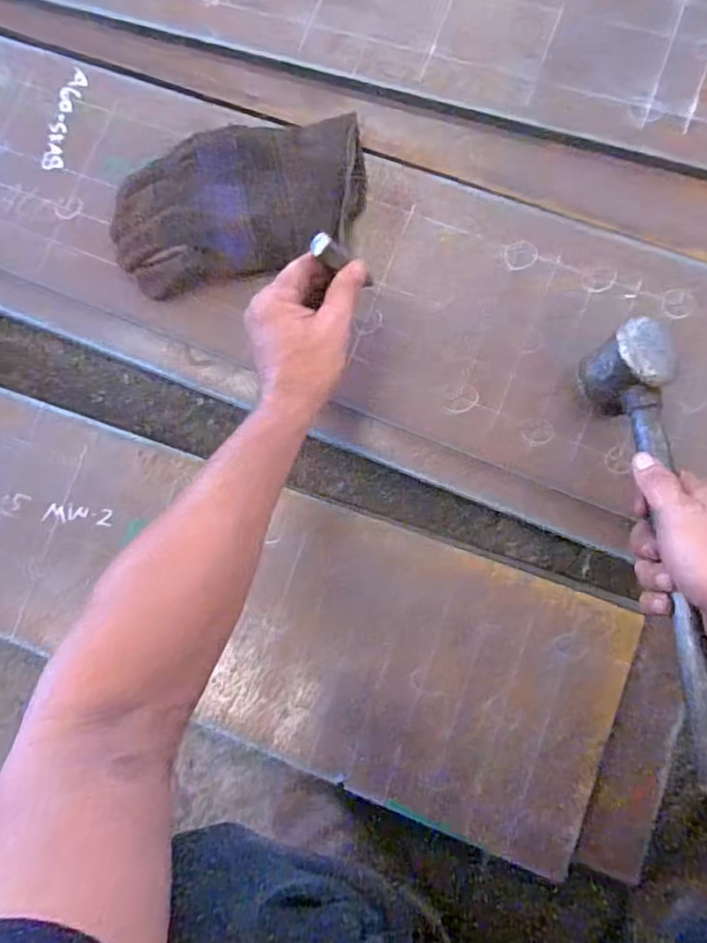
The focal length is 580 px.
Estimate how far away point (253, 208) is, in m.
0.494
